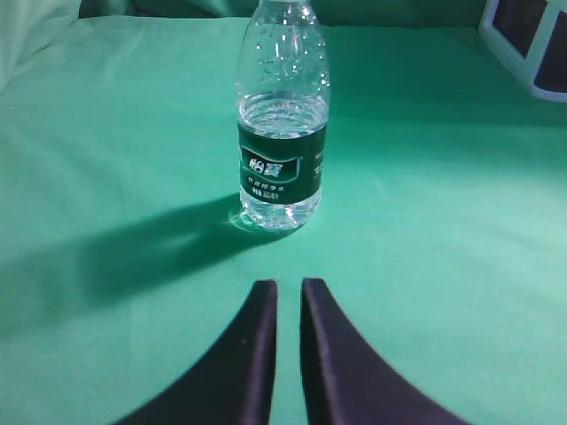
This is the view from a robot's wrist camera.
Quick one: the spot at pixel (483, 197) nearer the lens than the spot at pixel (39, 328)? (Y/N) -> N
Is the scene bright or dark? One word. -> Bright
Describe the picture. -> A clear plastic bottle with a dark green label stands on a green surface, with two dark gripper fingers at the bottom of the view.
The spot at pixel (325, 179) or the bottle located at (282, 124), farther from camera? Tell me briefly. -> The spot at pixel (325, 179) lies farther out.
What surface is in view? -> A plain green surface
